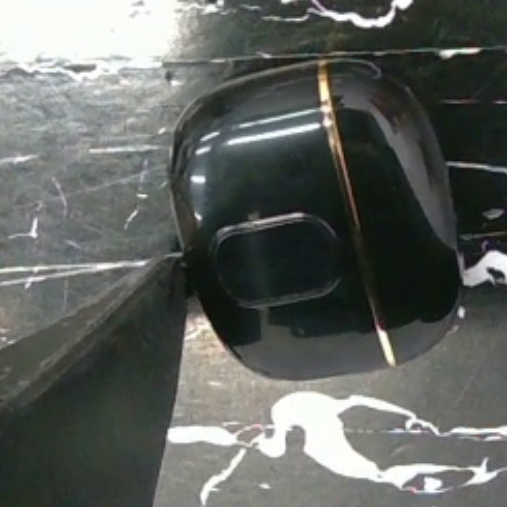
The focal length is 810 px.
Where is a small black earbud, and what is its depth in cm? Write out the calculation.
Pixel: (311, 197)
Edges: (286, 69), (347, 374)
Size in the image = sqrt((347 - 286)**2 + (374 - 69)**2) = 311 px
Real size ~ 5.2 cm
Distance from the camera = focal length * real size / size in the image = 810 * 5.2 / 311 = 13.5 cm
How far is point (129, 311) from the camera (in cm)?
11.8
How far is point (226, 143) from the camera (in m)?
0.124
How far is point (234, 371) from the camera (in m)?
0.159
